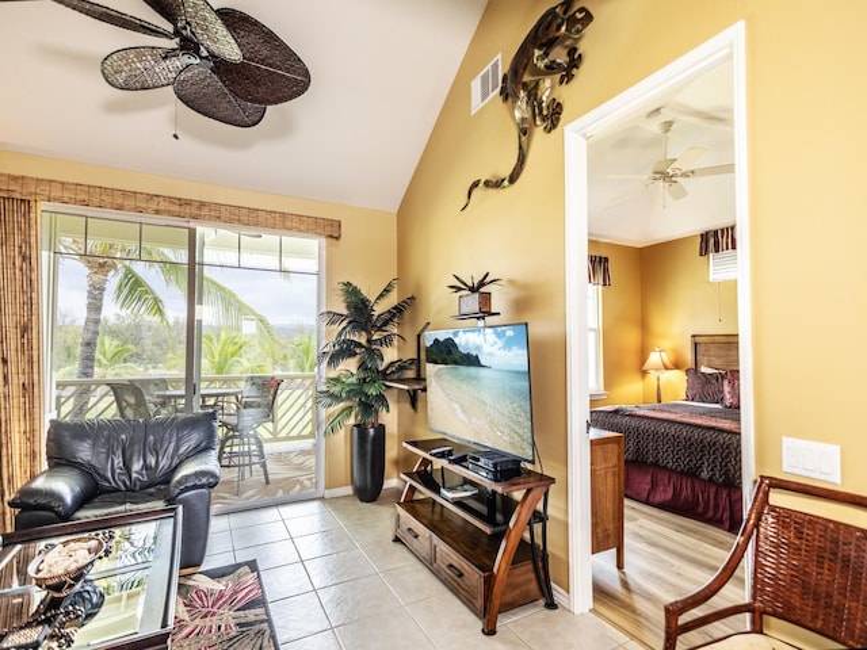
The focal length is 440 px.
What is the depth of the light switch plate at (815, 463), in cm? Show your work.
Endpoints: (781, 455), (841, 465)
Actual size: about 19.6 cm
Size in pixels = sqrt((841 - 781)^2 + (465 - 455)^2) = 61 px
Distance from the camera = focal length * actual size / size in pixels = 440 * 19.6 / 61 = 141.4 cm
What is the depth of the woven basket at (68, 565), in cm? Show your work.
Endpoints: (43, 590), (98, 535)
Actual size: about 29.7 cm
Size in pixels = sqrt((98 - 43)^2 + (590 - 535)^2) = 78 px
Distance from the camera = focal length * actual size / size in pixels = 440 * 29.7 / 78 = 167.5 cm
